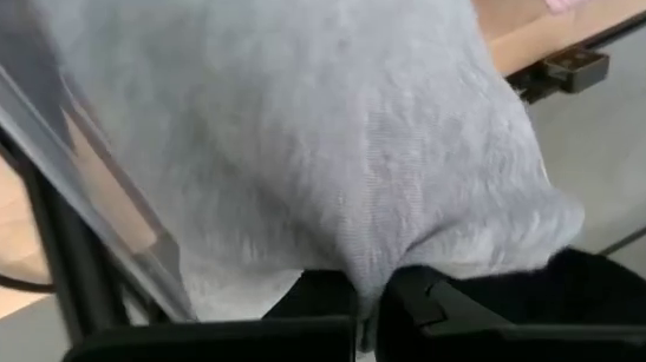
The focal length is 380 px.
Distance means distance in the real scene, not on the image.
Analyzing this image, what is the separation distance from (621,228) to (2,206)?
2.665 m

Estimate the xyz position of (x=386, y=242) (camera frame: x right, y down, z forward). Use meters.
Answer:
(0.015, 0.015, 0.092)

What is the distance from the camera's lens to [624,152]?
6.137ft

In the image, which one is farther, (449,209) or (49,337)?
(49,337)

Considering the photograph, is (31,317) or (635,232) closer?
(31,317)

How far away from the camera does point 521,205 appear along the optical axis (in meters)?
0.105

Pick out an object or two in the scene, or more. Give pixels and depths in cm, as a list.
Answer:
- grey cloth (369, 270): 8.4 cm

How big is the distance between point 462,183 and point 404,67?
0.037 m

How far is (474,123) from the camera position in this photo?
0.352ft

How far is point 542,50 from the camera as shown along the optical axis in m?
0.412

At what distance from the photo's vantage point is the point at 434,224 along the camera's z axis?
0.096m

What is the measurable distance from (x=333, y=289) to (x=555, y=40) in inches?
18.06

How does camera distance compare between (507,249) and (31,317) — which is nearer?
(507,249)

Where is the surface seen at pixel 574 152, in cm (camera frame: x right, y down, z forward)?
(116.7, -13.1, 176.2)

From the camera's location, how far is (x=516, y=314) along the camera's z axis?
2.087ft

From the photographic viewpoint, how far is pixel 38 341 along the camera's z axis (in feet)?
1.240

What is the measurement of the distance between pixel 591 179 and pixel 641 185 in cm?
40.4

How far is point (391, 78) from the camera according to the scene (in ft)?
0.356
